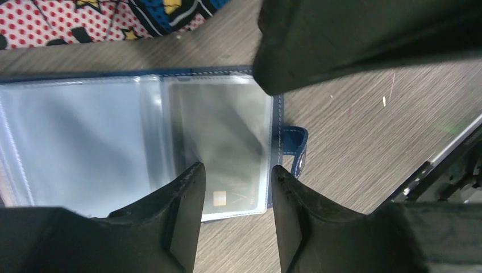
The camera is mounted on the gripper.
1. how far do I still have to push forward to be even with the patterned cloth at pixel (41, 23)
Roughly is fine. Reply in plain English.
Measured along the approach axis, the fingertips are short of the patterned cloth at pixel (41, 23) by 0.02 meters.
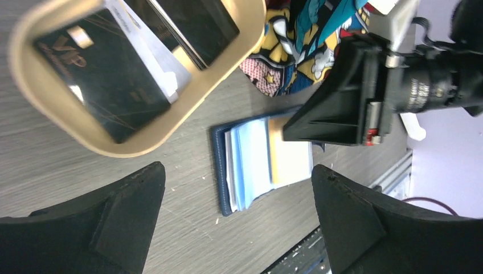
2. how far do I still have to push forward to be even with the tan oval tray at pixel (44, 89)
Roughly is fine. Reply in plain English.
Measured along the approach axis, the fingertips are short of the tan oval tray at pixel (44, 89) by 0.04 meters.
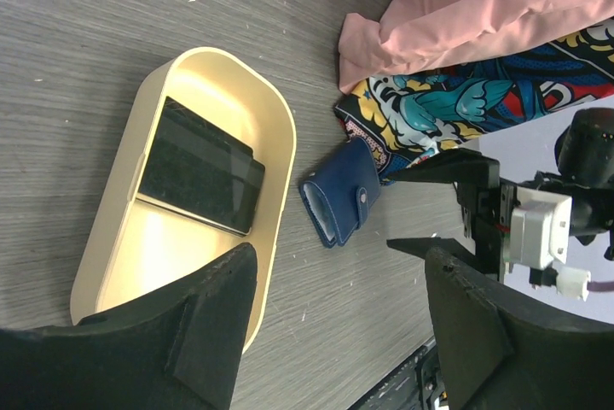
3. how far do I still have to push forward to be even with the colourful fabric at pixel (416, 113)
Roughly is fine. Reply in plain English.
Measured along the approach axis, the fingertips are short of the colourful fabric at pixel (416, 113) by 0.29 meters.
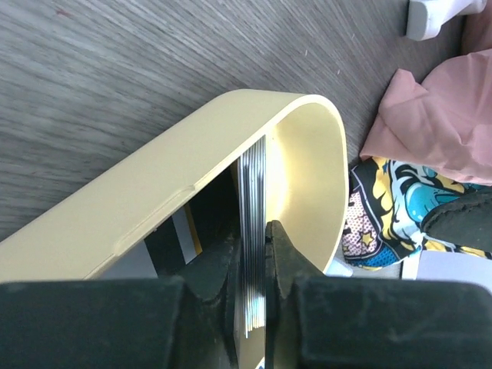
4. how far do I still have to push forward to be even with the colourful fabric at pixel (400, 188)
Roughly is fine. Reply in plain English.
Measured along the approach axis, the fingertips are short of the colourful fabric at pixel (400, 188) by 0.13 meters.
